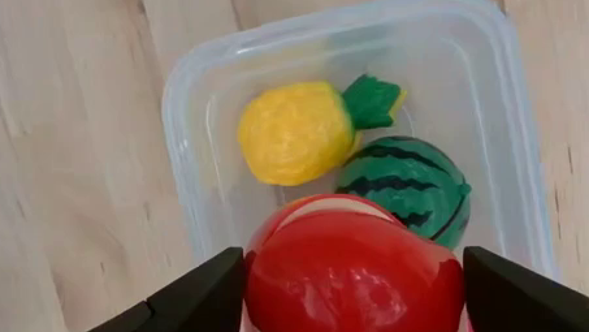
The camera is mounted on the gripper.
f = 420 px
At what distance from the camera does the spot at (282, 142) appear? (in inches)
Around 7.2 in

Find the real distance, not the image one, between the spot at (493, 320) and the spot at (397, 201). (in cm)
Around 8.0 cm

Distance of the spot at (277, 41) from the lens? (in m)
Around 0.147 m

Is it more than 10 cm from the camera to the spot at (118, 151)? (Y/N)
Y

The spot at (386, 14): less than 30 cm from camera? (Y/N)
Y

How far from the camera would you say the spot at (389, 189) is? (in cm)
Around 16.6 cm

